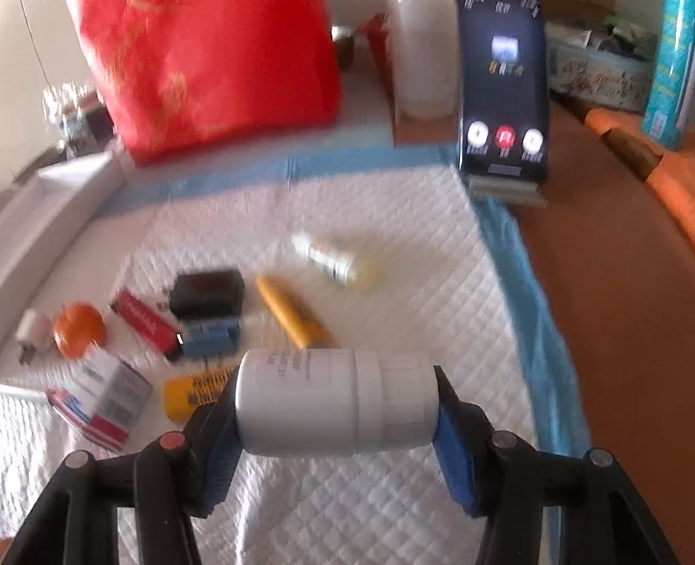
In this image, which is closer: the white pill bottle seen at column 336, row 403 or the yellow marker seen at column 292, row 315?
Answer:
The white pill bottle.
Who's closer to the camera, the red bag seen at column 206, row 29 or the surface at column 492, row 398?
Answer:
The surface at column 492, row 398.
How far is the surface at column 503, row 222 located from the black charger seen at column 206, row 288?
Answer:
~20.0cm.
Length of the straight line joining the white pill bottle seen at column 336, row 403 and the phone seen at column 504, row 85?
Answer:
~24.9cm.
Which is the more distant of the red-and-white carton seen at column 101, row 399 and the black charger seen at column 206, row 288?
Answer:
The black charger.
